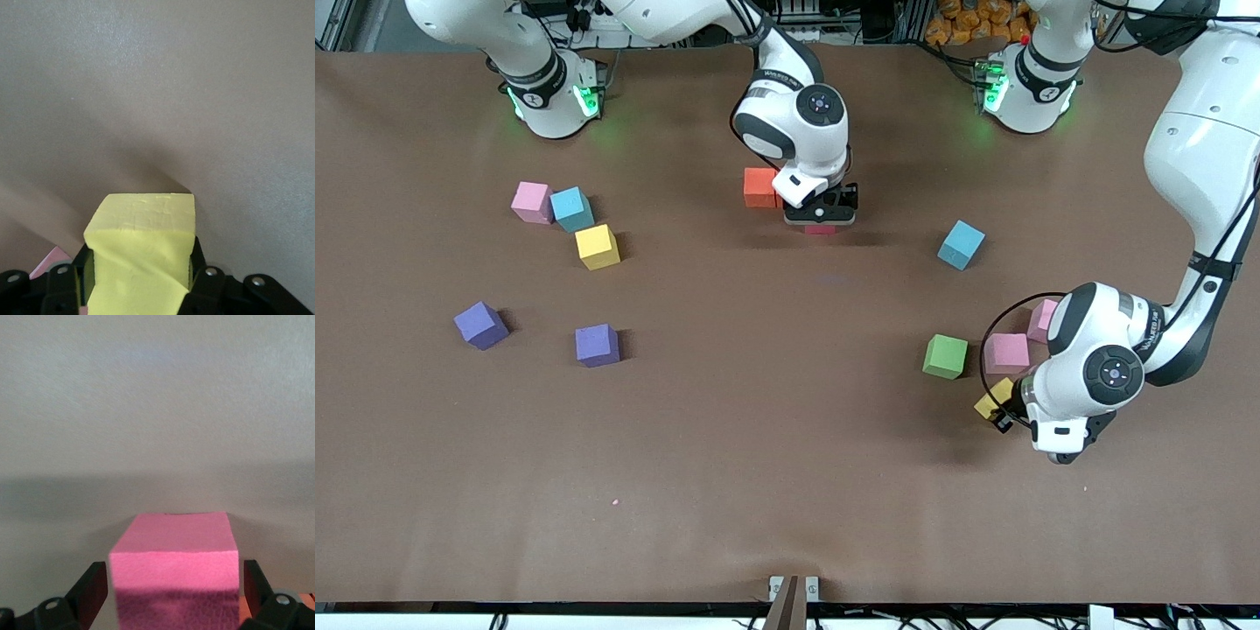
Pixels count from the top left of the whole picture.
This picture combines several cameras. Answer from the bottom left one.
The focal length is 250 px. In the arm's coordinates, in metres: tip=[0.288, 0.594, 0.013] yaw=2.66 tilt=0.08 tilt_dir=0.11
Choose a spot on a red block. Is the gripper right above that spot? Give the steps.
Red block: pixel (172, 567)
Going straight down, the gripper lands at: (176, 566)
Offset right in the picture ~ 0.003 m
Offset up in the picture ~ 0.021 m
Picture right, in the arm's axes = (cos(yaw), sin(yaw)) = (cos(2.66), sin(2.66)) = (-0.886, 0.463)
Picture up, in the arm's axes = (-sin(yaw), cos(yaw)) = (-0.463, -0.886)
Move = offset right * picture right + offset up * picture up = 0.003 * (-0.886, 0.463) + 0.021 * (-0.463, -0.886) = (-0.012, -0.017) m
Target = tip + move = (0.288, 0.594) + (-0.012, -0.017) = (0.276, 0.577) m
Distance to move = sqrt((-0.012)**2 + (-0.017)**2) = 0.021 m
Lined up (within 0.02 m)? 0.021 >= 0.02, so no
